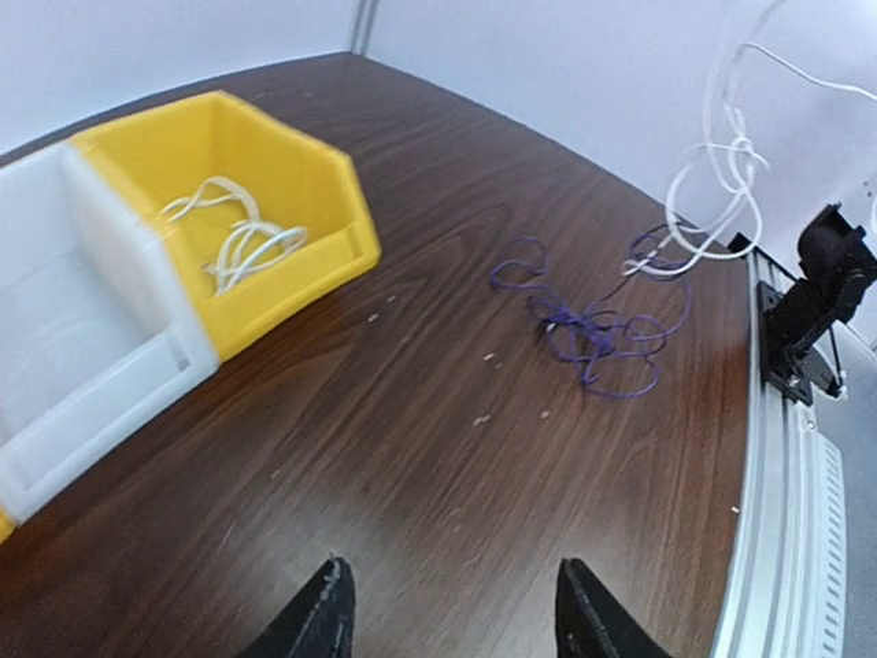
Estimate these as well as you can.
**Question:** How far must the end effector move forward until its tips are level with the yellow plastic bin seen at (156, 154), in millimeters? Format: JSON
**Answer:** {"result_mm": 222}

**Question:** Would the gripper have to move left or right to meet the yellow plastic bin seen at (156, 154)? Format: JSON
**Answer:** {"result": "left"}

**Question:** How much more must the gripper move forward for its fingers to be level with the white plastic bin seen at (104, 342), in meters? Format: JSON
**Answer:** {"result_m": 0.12}

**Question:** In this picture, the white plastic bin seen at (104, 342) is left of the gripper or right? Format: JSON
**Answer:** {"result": "left"}

